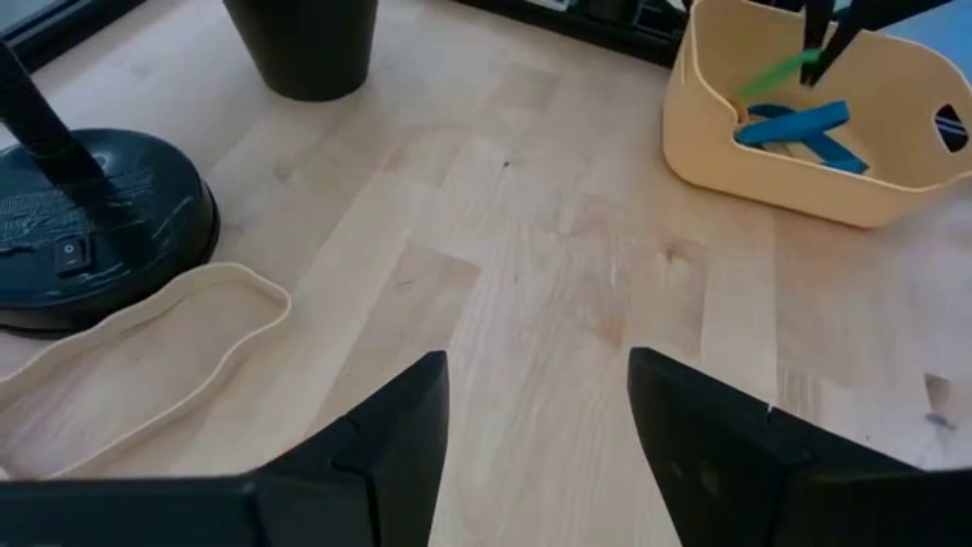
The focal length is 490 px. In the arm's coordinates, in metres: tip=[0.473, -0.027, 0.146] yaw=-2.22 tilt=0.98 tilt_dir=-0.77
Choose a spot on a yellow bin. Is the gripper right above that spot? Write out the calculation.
Yellow bin: pixel (896, 81)
Spot straight below the gripper: (458, 503)
Error right in the picture ≈ 0.327 m
Error up in the picture ≈ 0.301 m
Picture right, in the arm's axes = (cos(yaw), sin(yaw)) = (cos(-2.22), sin(-2.22)) = (-0.605, -0.797)
Picture up, in the arm's axes = (-sin(yaw), cos(yaw)) = (0.797, -0.605)
Move = error right × picture right + error up × picture up = 0.327 × (-0.605, -0.797) + 0.301 × (0.797, -0.605) = (0.042, -0.443) m
Goal = tip + move = (0.473, -0.027) + (0.042, -0.443) = (0.515, -0.470) m
Length of the move = √(0.042² + (-0.443)²) = 0.445 m
Lined up (within 0.02 m)? 0.445 ≥ 0.02, so no
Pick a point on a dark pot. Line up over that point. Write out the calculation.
Dark pot: pixel (306, 35)
Spot straight below the gripper: (458, 503)
Error right in the picture ≈ -0.115 m
Error up in the picture ≈ 0.261 m
Picture right, in the arm's axes = (cos(yaw), sin(yaw)) = (cos(-2.22), sin(-2.22)) = (-0.605, -0.797)
Picture up, in the arm's axes = (-sin(yaw), cos(yaw)) = (0.797, -0.605)
Move = error right × picture right + error up × picture up = -0.115 × (-0.605, -0.797) + 0.261 × (0.797, -0.605) = (0.278, -0.066) m
Goal = tip + move = (0.473, -0.027) + (0.278, -0.066) = (0.751, -0.093) m
Length of the move = √(0.278² + (-0.066)²) = 0.286 m
Lined up before the move (within 0.02 m)? 0.286 ≥ 0.02, so no
